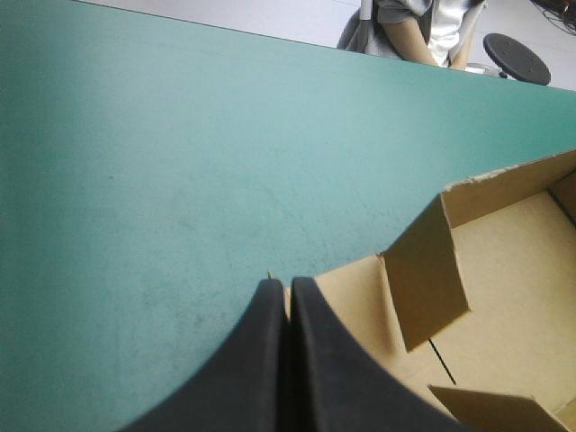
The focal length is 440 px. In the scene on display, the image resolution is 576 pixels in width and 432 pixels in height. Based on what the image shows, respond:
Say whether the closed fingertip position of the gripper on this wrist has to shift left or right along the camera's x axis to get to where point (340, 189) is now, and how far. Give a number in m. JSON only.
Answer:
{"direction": "right", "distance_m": 0.058}

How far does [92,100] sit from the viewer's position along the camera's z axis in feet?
1.387

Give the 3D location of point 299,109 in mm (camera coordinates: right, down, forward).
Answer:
(17, -100, 524)

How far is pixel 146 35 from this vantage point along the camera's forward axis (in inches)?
19.89

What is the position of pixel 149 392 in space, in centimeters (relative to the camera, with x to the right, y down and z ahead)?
(-8.8, 13.0, 29.4)

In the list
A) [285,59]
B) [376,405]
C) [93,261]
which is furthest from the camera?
[285,59]

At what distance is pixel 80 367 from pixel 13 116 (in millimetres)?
224

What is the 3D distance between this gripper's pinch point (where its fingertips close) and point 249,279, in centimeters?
25.4

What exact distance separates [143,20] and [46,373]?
0.394 meters

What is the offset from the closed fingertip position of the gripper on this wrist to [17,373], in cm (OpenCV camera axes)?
(-16.5, 7.9, 15.5)

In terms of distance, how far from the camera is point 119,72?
1.498 ft

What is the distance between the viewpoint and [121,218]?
0.361 m

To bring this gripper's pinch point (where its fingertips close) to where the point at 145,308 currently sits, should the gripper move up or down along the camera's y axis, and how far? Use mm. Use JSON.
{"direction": "down", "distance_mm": 52}

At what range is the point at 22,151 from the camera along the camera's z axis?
36.5 cm

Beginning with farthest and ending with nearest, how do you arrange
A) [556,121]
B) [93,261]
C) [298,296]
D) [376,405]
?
[556,121] > [93,261] > [298,296] > [376,405]

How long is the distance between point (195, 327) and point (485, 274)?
0.255m

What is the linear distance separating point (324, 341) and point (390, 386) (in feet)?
0.056

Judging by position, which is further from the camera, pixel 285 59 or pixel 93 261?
pixel 285 59

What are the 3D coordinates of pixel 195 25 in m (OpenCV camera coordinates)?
(-0.109, -0.206, 0.548)

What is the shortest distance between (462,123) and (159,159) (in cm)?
43.3

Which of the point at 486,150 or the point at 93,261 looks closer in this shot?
the point at 93,261

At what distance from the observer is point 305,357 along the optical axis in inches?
3.27

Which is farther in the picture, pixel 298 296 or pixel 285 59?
pixel 285 59

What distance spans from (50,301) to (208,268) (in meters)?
0.113

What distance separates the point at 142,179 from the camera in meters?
0.390

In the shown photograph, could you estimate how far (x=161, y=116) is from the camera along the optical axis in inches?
17.37

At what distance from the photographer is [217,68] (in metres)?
0.514
